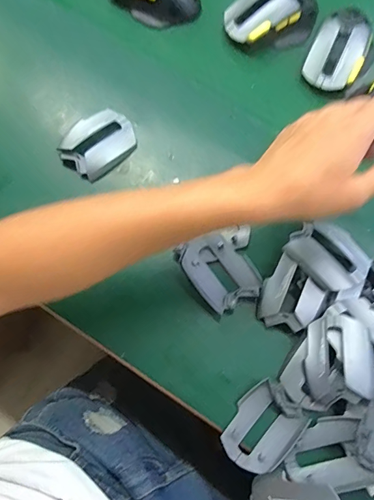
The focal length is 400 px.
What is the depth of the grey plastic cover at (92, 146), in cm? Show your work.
Edges: (66, 168), (124, 116)
Real size ≈ 8.6 cm
Size in pixels = √((124 - 66)² + (168 - 116)²) = 78 px
Depth = focal length · real size / size in pixels = 400 · 8.6 / 78 = 44.1 cm
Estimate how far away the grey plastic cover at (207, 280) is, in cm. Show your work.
Edges: (175, 261), (250, 228)
Real size ≈ 8.4 cm
Size in pixels = √((250 - 175)² + (261 - 228)²) = 82 px
Depth = focal length · real size / size in pixels = 400 · 8.4 / 82 = 41.0 cm
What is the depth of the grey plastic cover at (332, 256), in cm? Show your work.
Edges: (294, 233), (362, 290)
Real size ≈ 8.8 cm
Size in pixels = √((362 - 294)² + (290 - 233)²) = 89 px
Depth = focal length · real size / size in pixels = 400 · 8.8 / 89 = 39.6 cm
